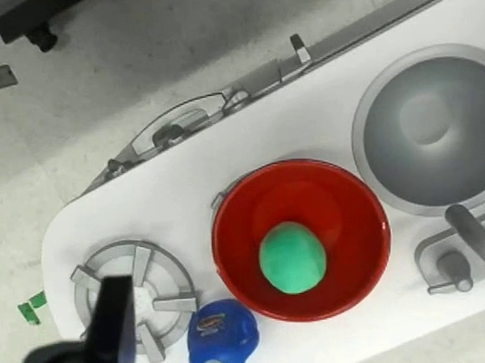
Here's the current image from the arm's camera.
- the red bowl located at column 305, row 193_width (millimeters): 165
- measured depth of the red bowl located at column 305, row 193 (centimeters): 66
